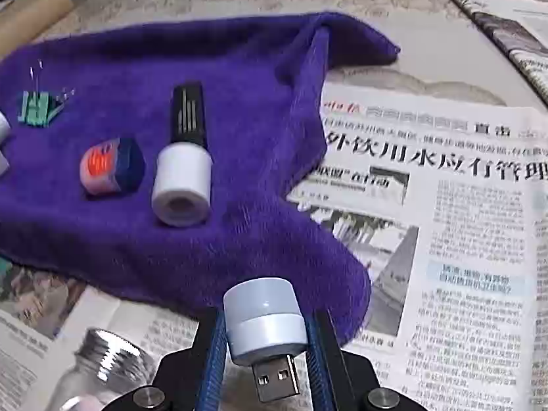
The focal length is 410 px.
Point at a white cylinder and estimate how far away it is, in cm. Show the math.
Position in the image: (183, 166)
Edges: (154, 183), (209, 185)
Apparent span = √((209 − 154)² + (185 − 183)²) = 55 px
Real span ≈ 2.7 cm
Distance = focal length × real span ÷ apparent span = 410 × 2.7 ÷ 55 = 20.1 cm
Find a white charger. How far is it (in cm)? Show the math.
Position in the image: (263, 317)
Edges: (229, 345), (306, 333)
Apparent span = √((306 − 229)² + (345 − 333)²) = 78 px
Real span ≈ 2.2 cm
Distance = focal length × real span ÷ apparent span = 410 × 2.2 ÷ 78 = 11.6 cm
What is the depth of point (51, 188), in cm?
23.9
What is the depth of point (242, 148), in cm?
23.4
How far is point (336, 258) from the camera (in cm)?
16.0
